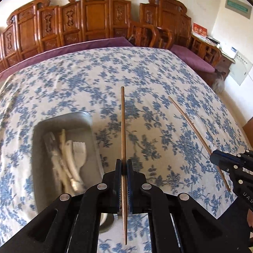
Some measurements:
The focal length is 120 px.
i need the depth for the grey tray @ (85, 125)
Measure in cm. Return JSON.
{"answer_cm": 24.4}
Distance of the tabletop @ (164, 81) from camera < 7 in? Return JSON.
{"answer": false}
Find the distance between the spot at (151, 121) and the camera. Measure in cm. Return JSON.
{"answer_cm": 28.9}
